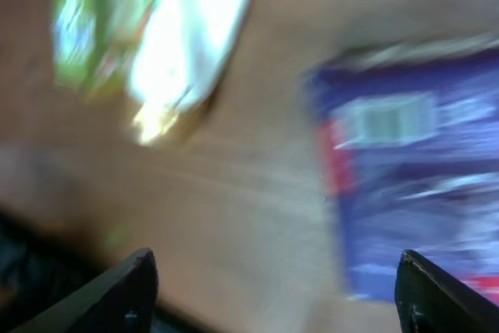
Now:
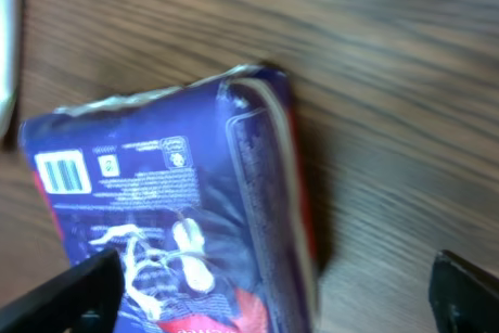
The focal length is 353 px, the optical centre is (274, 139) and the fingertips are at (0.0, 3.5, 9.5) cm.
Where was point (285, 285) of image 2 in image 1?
out of view
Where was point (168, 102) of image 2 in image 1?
out of view
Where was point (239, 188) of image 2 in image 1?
out of view
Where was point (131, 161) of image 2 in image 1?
out of view
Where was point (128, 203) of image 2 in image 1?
[488, 150]
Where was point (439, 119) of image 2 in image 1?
out of view
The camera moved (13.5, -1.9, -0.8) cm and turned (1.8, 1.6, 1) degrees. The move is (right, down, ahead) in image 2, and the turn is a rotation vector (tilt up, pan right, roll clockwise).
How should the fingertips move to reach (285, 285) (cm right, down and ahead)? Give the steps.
Same point in image 1: out of view, so can't triangulate
Depth by eye ≈ 13.8 cm
Right of the camera = (x − centre x) × depth ÷ focal length = (285 − 274) × 13.8 ÷ 353 = 0.4 cm
Down from the camera = (y − centre y) × depth ÷ focal length = (285 − 139) × 13.8 ÷ 353 = 5.7 cm
From the fingertips = (right, down, depth) − fingertips = (0.4, 5.7, 13.8) − (0.0, 3.5, 9.5) = (0.4, 2.2, 4.3) cm
If I closed now, would that point be between the fingertips? no
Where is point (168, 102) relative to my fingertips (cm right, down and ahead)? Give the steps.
Same point in image 1: out of view, so can't triangulate
Depth by eye ≈ 13.2 cm
Right of the camera = (x − centre x) × depth ÷ focal length = (168 − 274) × 13.2 ÷ 353 = -4.0 cm
Down from the camera = (y − centre y) × depth ÷ focal length = (102 − 139) × 13.2 ÷ 353 = -1.4 cm
From the fingertips = (right, down, depth) − fingertips = (-4.0, -1.4, 13.2) − (0.0, 3.5, 9.5) = (-4.0, -4.9, 3.7) cm
If I closed now, would that point be between the fingertips? no
